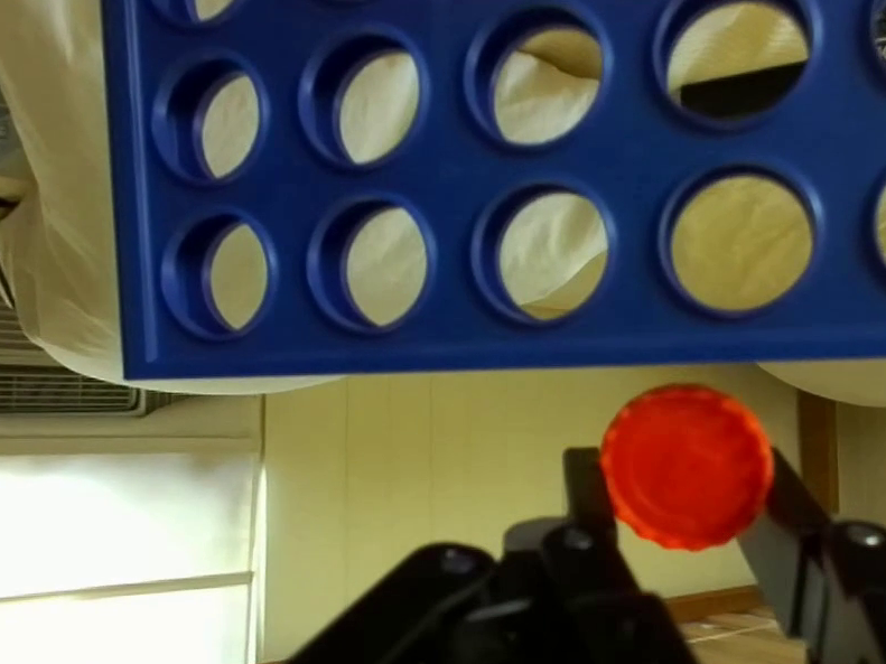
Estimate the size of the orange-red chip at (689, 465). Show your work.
Physical size ≈ 3.0 cm
Edges: (609, 489), (769, 442)
Size in the image = sqrt((769 - 609)^2 + (489 - 442)^2) = 167 px
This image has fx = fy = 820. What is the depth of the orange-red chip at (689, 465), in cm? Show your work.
Distance from the camera = focal length * physical size / size in the image = 820 * 3.0 / 167 = 14.7 cm
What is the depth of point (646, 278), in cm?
14.3
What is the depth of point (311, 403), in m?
1.406
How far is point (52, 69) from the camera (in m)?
0.395
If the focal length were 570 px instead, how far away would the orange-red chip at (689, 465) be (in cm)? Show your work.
Distance from the camera = focal length * physical size / size in the image = 570 * 3.0 / 167 = 10.2 cm
